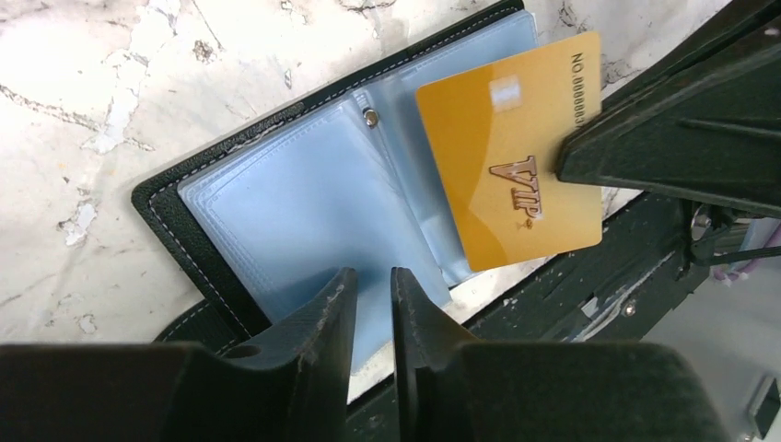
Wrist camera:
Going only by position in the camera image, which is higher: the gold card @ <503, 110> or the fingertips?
the gold card @ <503, 110>
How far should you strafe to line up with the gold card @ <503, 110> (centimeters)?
right: 4
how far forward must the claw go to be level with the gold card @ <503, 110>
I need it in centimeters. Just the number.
3
